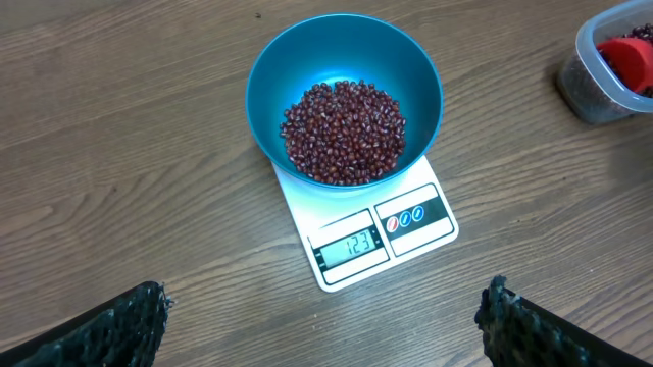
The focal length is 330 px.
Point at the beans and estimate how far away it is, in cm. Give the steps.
Location: (343, 129)
Edges: (280, 133), (404, 133)
Span in the image = 404 - 280 = 124 px
True span ≈ 12.3 cm
Distance from the camera = focal length * true span / span in the image = 330 * 12.3 / 124 = 32.7 cm
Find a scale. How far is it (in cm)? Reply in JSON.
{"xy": [409, 240], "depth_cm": 33.2}
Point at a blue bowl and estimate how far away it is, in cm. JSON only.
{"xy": [267, 75], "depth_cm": 30.3}
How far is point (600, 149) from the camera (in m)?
0.38
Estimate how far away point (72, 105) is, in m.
0.39
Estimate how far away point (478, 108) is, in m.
0.39
